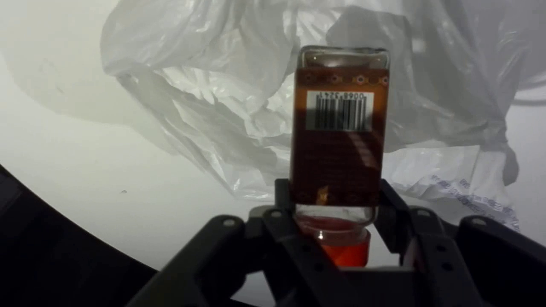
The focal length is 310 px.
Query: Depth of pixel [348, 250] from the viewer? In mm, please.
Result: ~140 millimeters
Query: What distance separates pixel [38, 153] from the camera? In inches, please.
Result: ~17.1 inches
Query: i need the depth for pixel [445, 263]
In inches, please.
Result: ~3.5 inches
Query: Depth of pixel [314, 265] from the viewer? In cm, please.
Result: ~8.9 centimeters
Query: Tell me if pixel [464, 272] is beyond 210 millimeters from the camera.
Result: nope
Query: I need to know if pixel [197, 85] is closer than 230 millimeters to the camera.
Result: nope
